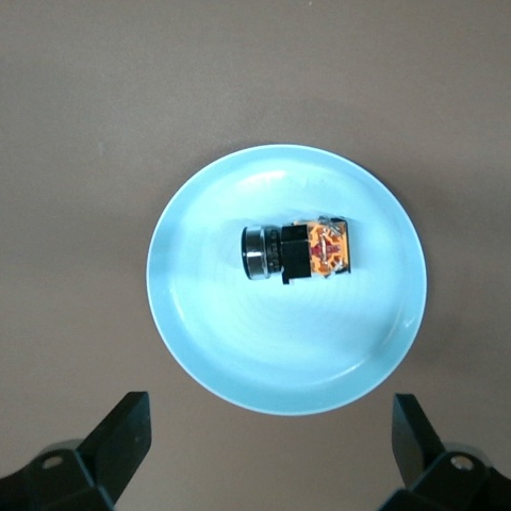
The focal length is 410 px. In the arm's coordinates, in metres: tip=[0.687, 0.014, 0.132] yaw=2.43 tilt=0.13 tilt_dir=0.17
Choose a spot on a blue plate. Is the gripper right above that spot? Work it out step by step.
Blue plate: pixel (305, 346)
Going straight down, the gripper lands at: (297, 313)
Offset right in the image ≈ 0.005 m
Offset up in the image ≈ -0.024 m
Image right, in the arm's axes = (cos(yaw), sin(yaw)) = (cos(2.43), sin(2.43)) = (-0.757, 0.653)
Image up, in the arm's axes = (-sin(yaw), cos(yaw)) = (-0.653, -0.757)
Move = offset right × image right + offset up × image up = 0.005 × (-0.757, 0.653) + (-0.024) × (-0.653, -0.757) = (0.012, 0.021) m
New position = tip + move = (0.687, 0.014) + (0.012, 0.021) = (0.699, 0.035) m
Distance to move = √(0.012² + 0.021²) = 0.024 m
Lined up (within 0.02 m)? 0.024 ≥ 0.02, so no
